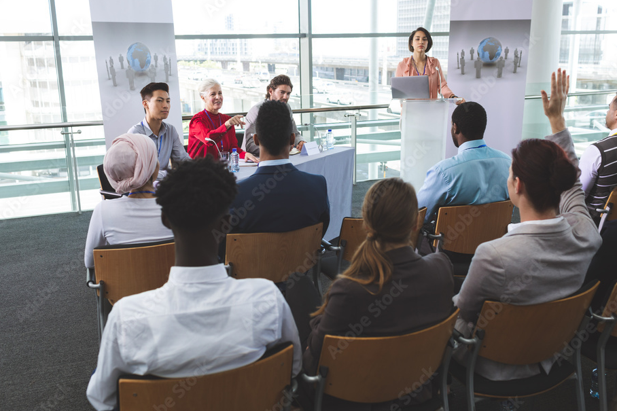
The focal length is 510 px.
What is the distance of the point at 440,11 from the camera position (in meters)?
8.67

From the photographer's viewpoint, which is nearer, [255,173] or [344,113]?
[255,173]

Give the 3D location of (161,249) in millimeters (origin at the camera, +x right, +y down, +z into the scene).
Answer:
(-613, 184, 2143)

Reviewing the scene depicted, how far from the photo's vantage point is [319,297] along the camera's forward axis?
6.90ft

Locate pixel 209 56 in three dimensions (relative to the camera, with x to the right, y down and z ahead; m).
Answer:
(-1.44, -2.17, 7.49)

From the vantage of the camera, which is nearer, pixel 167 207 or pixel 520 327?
pixel 167 207

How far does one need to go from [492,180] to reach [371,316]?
1.69 meters

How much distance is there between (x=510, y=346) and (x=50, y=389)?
211 centimetres

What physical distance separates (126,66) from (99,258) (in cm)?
358

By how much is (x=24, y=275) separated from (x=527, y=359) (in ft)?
11.8

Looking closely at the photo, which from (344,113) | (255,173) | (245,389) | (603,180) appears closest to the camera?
(245,389)

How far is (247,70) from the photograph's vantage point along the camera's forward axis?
25.6 feet

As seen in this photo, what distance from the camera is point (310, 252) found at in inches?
97.2

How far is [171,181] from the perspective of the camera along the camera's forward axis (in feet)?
4.67

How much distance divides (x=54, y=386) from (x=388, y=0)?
746 cm

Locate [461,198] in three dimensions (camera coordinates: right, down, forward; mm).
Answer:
(848, -41, 2827)

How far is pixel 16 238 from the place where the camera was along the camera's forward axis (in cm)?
474

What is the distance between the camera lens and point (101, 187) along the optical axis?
3954mm

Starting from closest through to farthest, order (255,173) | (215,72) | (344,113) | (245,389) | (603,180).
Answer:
1. (245,389)
2. (255,173)
3. (603,180)
4. (344,113)
5. (215,72)

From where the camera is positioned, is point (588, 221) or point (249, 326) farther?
point (588, 221)

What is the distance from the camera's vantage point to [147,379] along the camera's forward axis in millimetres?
1213

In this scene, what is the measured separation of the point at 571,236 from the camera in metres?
1.75

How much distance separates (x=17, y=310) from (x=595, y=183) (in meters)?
3.80
